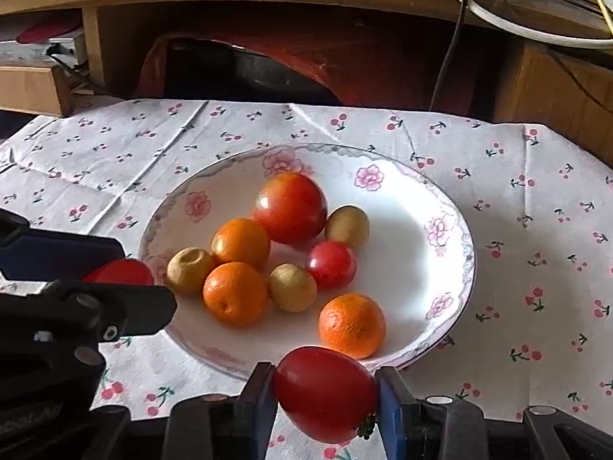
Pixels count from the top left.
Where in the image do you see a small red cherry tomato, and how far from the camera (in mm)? (331, 265), 251 millimeters
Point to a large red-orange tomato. (289, 207)
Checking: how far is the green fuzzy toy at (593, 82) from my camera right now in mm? I can't answer that: there isn't a green fuzzy toy in the photo.
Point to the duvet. I can't see the duvet here.
